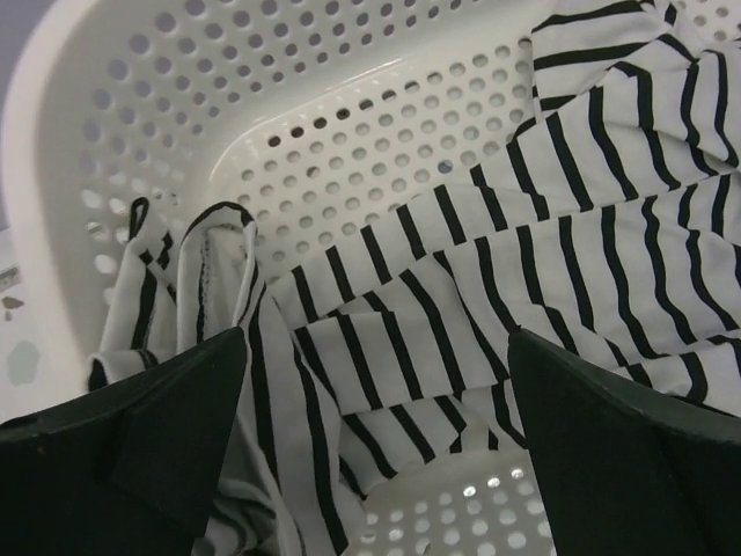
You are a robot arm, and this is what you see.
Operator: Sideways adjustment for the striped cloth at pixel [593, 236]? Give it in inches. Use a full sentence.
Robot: Centering the tool tip on the striped cloth at pixel [593, 236] calls for a sideways translation of 3.7 in right.
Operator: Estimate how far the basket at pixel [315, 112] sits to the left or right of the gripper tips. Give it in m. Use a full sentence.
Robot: With respect to the gripper tips, the lateral displacement of the basket at pixel [315, 112] is 0.030 m left.
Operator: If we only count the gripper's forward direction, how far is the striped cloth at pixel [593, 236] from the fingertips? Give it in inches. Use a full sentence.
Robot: Depth-wise, along the approach, the striped cloth at pixel [593, 236] lies in front of the fingers by 2.4 in.
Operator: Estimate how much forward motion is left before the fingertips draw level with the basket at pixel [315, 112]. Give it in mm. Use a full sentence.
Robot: Along the gripper's pointing direction, the basket at pixel [315, 112] lies ahead of the fingertips by 122 mm.
